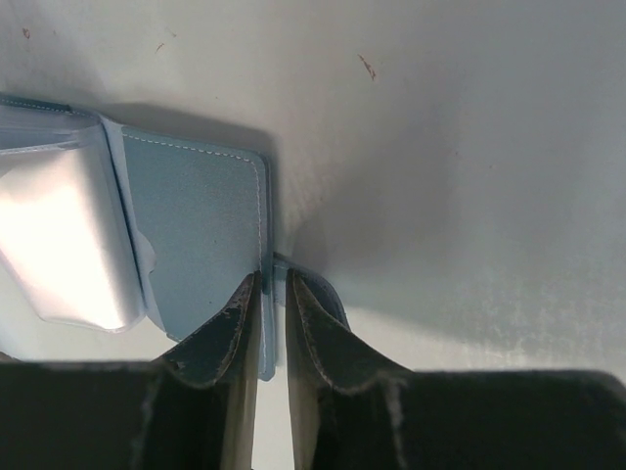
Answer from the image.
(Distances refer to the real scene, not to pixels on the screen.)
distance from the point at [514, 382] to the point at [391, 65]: 0.085 metres
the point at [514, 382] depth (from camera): 0.034 metres
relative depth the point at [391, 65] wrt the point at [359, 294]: -0.039 metres
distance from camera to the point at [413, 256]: 0.124 metres
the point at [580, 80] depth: 0.087 metres
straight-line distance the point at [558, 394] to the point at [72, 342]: 0.335 metres
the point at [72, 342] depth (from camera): 0.296 metres
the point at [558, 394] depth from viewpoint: 0.033 metres
